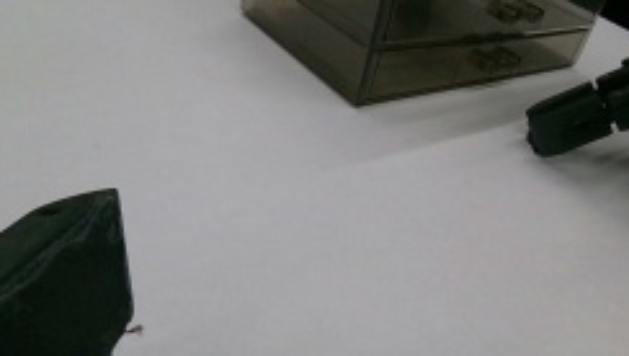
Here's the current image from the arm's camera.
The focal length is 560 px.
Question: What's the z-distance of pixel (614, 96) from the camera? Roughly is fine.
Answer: 27 cm

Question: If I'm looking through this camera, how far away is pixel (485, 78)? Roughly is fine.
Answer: 38 cm

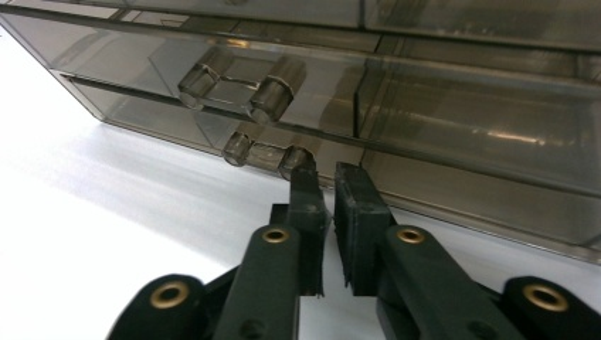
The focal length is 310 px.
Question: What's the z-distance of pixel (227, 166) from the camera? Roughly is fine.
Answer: 14 cm

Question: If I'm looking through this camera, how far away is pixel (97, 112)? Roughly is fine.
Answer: 16 cm

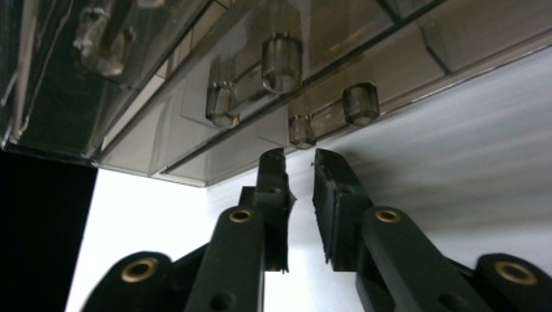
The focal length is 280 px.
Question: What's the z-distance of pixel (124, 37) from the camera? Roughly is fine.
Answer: 6 cm

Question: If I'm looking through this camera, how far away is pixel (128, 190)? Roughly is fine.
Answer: 33 cm

